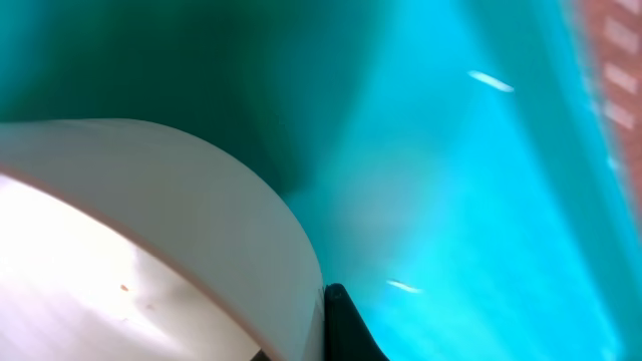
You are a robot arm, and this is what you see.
farther target (the spot at (508, 265), the spot at (105, 259))	spot at (508, 265)
distance from the spot at (550, 291) to the spot at (105, 259) (mm)	185
range the spot at (489, 53) to the spot at (135, 330) (mm)	147
real distance the spot at (286, 104) to the spot at (140, 95) (mm)	44
the spot at (135, 330) vs the spot at (550, 291) nearer	spot at (135, 330)
the spot at (489, 53) depth value (mm)	96
estimated depth of the spot at (140, 95) (mm)	99
camera depth of the spot at (286, 104) (mm)	102
